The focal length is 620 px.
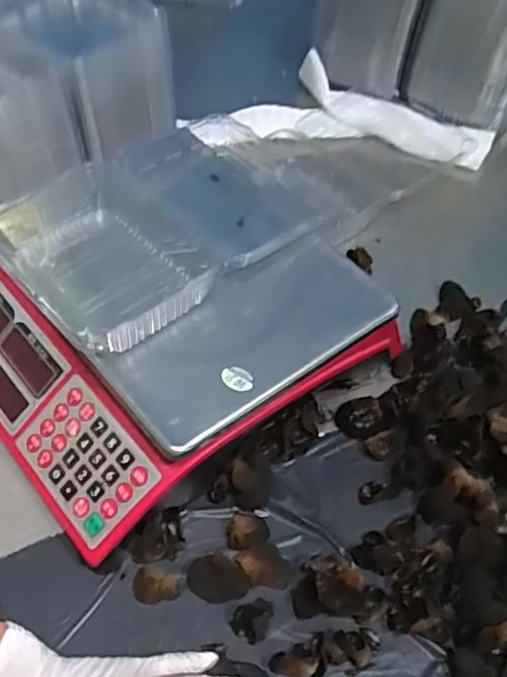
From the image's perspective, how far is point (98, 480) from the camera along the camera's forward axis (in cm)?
44.7

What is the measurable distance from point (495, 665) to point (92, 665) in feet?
0.914

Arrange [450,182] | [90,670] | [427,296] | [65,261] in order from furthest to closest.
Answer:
[450,182], [427,296], [65,261], [90,670]

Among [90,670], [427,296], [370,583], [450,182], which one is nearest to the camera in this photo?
[90,670]

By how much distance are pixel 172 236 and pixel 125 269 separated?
54 mm

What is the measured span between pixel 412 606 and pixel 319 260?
28.1cm

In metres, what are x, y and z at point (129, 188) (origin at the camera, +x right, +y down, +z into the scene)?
(-0.110, -0.127, 0.567)

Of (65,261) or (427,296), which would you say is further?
(427,296)

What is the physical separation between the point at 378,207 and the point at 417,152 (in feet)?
0.411

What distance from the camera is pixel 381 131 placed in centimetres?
81.0

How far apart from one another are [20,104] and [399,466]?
0.480 meters

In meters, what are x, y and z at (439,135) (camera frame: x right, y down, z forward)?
(0.211, -0.225, 0.783)

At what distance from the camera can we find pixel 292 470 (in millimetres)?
526

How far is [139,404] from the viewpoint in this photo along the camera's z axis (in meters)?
0.430

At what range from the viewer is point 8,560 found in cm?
45.8

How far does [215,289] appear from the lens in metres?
0.503

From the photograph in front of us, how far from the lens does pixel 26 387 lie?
1.642 feet

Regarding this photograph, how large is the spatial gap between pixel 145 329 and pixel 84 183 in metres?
0.168

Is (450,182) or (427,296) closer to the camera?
(427,296)

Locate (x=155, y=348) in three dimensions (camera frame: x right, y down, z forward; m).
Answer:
(-0.074, 0.009, 0.464)

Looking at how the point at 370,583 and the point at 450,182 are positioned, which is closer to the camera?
the point at 370,583

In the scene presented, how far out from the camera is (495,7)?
72.2 centimetres

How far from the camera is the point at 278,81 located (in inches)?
35.97
